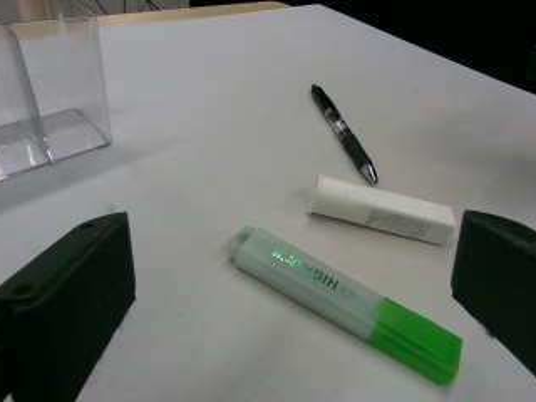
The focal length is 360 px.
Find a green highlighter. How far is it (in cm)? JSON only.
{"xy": [391, 327], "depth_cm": 16.6}
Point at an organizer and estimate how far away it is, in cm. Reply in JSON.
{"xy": [9, 109], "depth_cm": 19.8}
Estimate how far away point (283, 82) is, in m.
0.378
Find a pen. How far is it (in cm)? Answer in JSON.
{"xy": [344, 134], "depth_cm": 30.0}
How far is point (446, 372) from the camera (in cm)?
15.9
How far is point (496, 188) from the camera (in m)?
0.295
